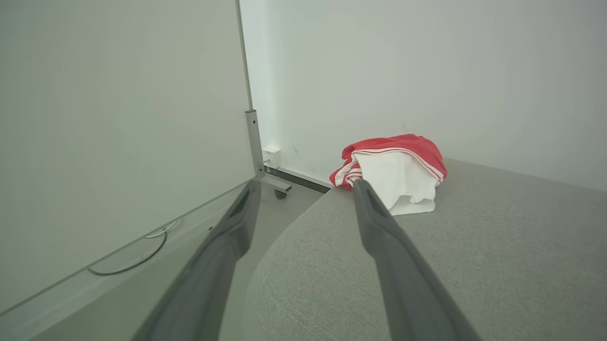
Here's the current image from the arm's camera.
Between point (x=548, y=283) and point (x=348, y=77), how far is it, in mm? Roughly 707 millimetres.
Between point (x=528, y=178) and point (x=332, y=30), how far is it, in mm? Roughly 669 millimetres.
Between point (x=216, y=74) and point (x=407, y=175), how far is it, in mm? Roughly 705 millimetres.
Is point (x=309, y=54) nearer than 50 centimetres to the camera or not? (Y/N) N.
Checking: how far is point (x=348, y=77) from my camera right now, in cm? About 75.6 centimetres.
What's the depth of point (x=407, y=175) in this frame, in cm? Somewhere near 35.4 centimetres.
